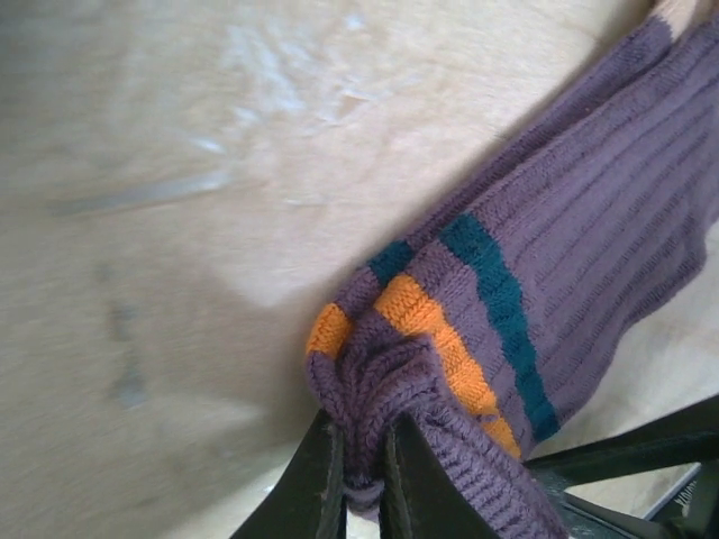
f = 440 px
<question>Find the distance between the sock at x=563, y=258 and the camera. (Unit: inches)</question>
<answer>4.7 inches</answer>
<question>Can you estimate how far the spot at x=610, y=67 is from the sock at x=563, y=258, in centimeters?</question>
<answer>5.4 centimeters</answer>
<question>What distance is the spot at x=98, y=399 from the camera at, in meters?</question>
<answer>0.070 meters</answer>
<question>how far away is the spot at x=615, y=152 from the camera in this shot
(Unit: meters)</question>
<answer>0.121 meters</answer>
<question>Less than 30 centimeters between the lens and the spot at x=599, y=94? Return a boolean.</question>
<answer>true</answer>
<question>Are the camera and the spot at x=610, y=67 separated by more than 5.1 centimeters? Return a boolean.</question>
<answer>true</answer>
